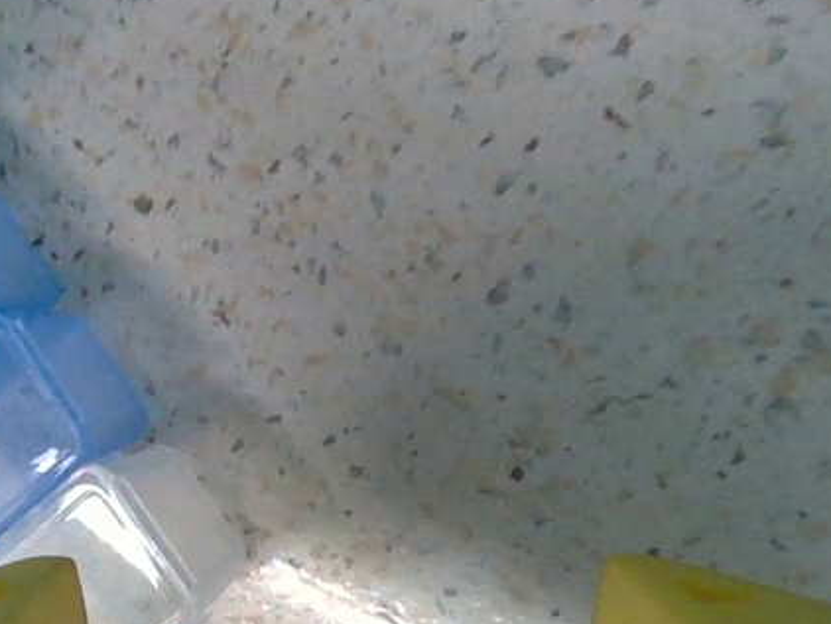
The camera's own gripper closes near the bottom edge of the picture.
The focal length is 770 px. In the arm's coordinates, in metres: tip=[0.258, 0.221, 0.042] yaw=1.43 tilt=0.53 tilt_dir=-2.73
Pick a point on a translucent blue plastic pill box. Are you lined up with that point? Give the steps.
Translucent blue plastic pill box: at (0, 420)
Spot straight below the gripper: (395, 522)
Offset right in the image ≈ -0.059 m
Offset up in the image ≈ 0.017 m
Image right, in the arm's axes = (cos(yaw), sin(yaw)) = (cos(1.43), sin(1.43)) = (0.140, 0.990)
Image up, in the arm's axes = (-sin(yaw), cos(yaw)) = (-0.990, 0.140)
Move = offset right × image right + offset up × image up = -0.059 × (0.140, 0.990) + 0.017 × (-0.990, 0.140) = (-0.025, -0.056) m
New position = tip + move = (0.258, 0.221) + (-0.025, -0.056) = (0.233, 0.165) m
Distance to move = √((-0.025)² + (-0.056)²) = 0.061 m
Lined up (within 0.02 m)? 0.061 ≥ 0.02, so no
